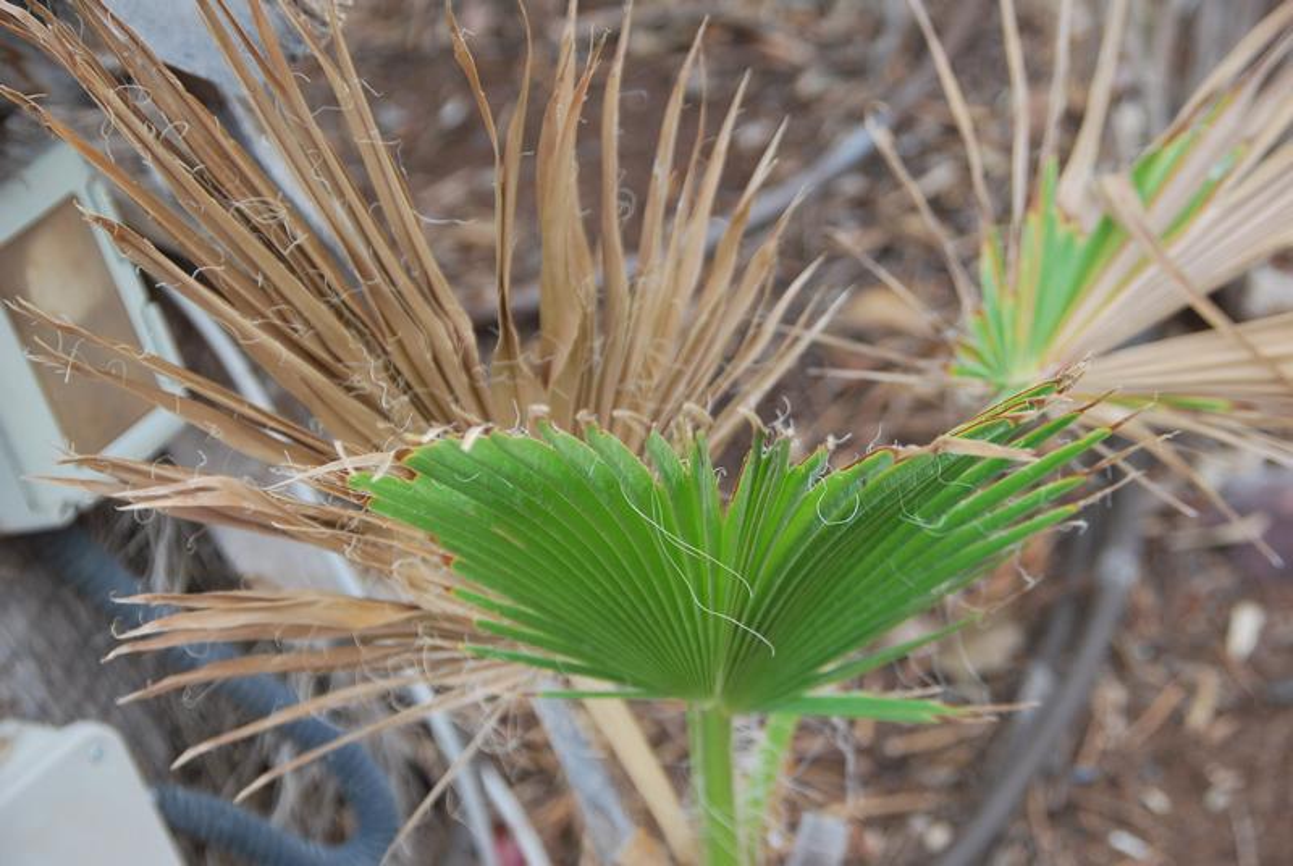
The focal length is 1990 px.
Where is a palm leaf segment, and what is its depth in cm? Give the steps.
Location: (729, 558)
Endpoints: (374, 506), (1072, 512)
Apparent span = √((1072 - 374)² + (512 - 506)²) = 698 px
True span ≈ 35.0 cm
Distance = focal length × true span / apparent span = 1990 × 35.0 / 698 = 99.8 cm
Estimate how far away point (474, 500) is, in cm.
94.8
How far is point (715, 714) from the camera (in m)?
1.139
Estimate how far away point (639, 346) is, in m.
1.121
